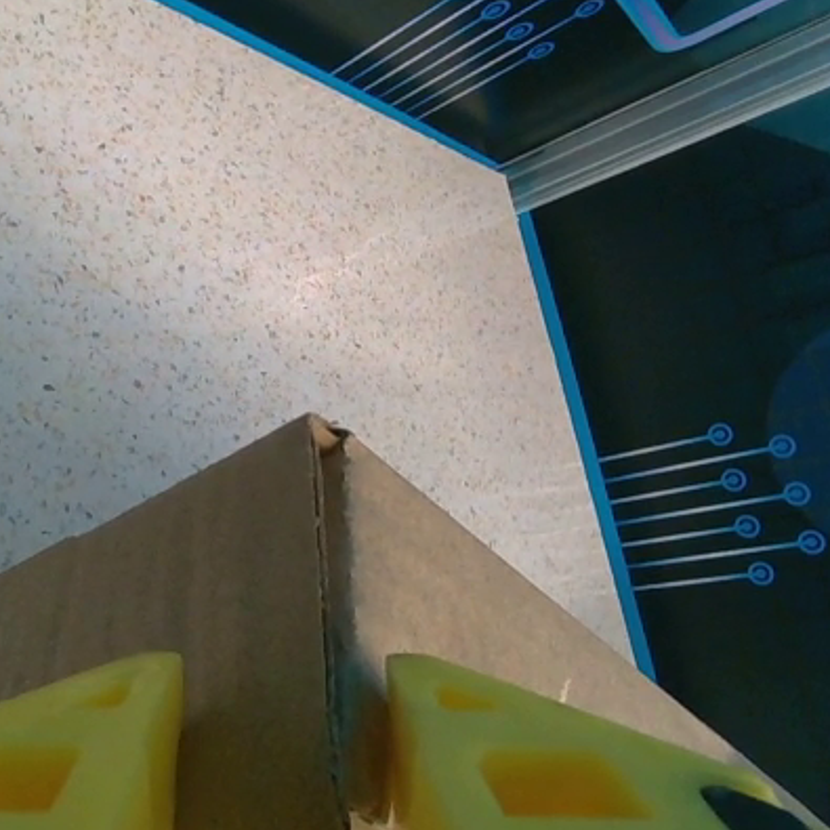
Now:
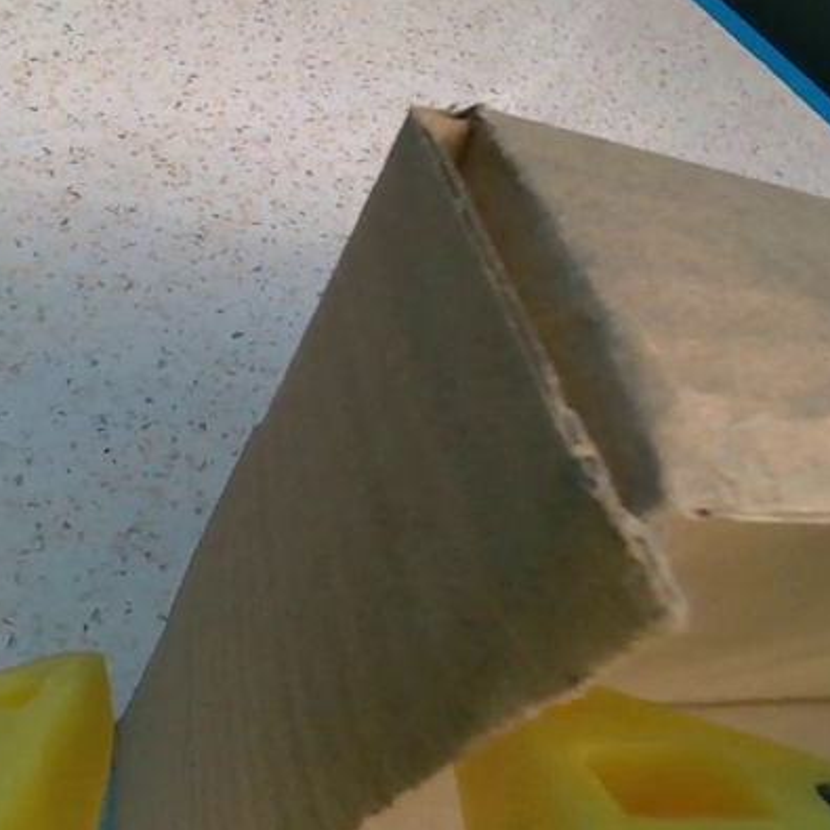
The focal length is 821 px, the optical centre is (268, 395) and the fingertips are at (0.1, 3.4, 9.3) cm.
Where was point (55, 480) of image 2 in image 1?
out of view
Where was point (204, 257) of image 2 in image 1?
[55, 301]
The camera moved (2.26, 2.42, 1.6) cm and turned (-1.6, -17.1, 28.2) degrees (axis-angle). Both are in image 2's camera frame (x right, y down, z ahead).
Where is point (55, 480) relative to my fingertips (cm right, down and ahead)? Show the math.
Match in image 1: out of view, so can't triangulate
Depth by eye: about 21.6 cm
Right of the camera = (x - centre x) * depth / focal length = (55 - 268) * 21.6 / 821 = -5.6 cm
Down from the camera = (y - centre y) * depth / focal length = (480 - 395) * 21.6 / 821 = 2.2 cm
Offset = (right, down, depth) - fingertips = (-5.6, 2.2, 21.6) - (0.1, 3.4, 9.3) = (-5.7, -1.2, 12.3) cm
Between the fingers? no
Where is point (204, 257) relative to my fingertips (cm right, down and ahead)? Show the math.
Match in image 1: (55, 301)
Lens distortion: small
Corrected for the turn = (55, 301) rotated by (1.6, 17.1, -28.2) degrees = (271, 332)
Disparity in y = 332 - 257 = 75 px
Pixels from centre = 332 - 395 = -63 px
Depth = (focal length * move down - pixels from centre * move ahead) / disparity = (821 * 2.42 - (-63) * 1.6) / 75 = (1986.82 - (-100.8)) / 75 = 2087.62 / 75 = 27.8 cm
Right of the camera = (x - centre x) * depth / focal length = (204 - 268) * 27.8 / 821 = -2.2 cm
Down from the camera = (y - centre y) * depth / focal length = (257 - 395) * 27.8 / 821 = -4.7 cm
Offset = (right, down, depth) - fingertips = (-2.2, -4.7, 27.8) - (0.1, 3.4, 9.3) = (-2.3, -8.1, 18.5) cm
Between the fingers? no
